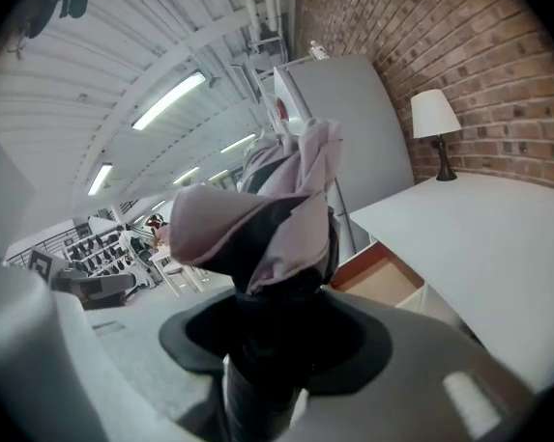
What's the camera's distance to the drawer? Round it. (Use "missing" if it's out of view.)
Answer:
51 cm
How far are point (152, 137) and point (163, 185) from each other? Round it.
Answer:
219 cm
